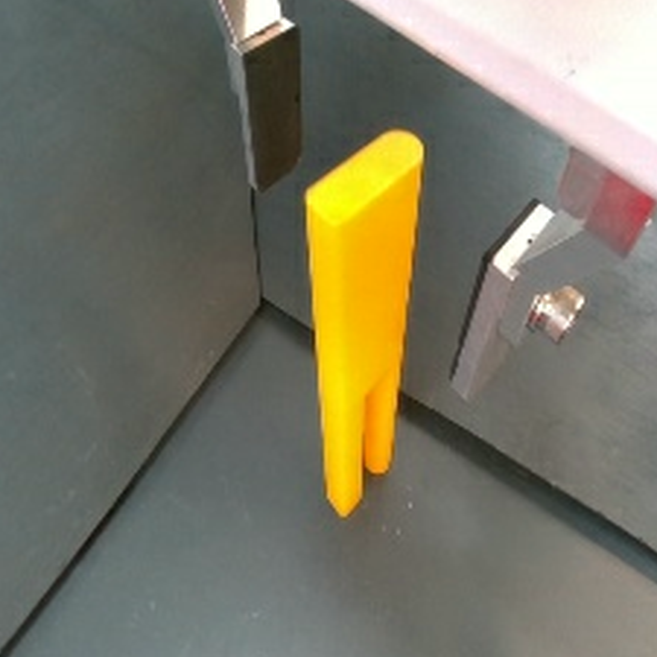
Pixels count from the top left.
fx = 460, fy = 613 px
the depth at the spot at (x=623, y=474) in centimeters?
Looks like 21.9 centimeters.
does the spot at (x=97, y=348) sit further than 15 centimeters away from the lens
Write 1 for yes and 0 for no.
1
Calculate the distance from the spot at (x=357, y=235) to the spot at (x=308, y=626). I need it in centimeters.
Approximately 15.3 centimeters.
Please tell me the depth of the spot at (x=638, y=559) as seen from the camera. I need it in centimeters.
About 22.3 centimeters from the camera.
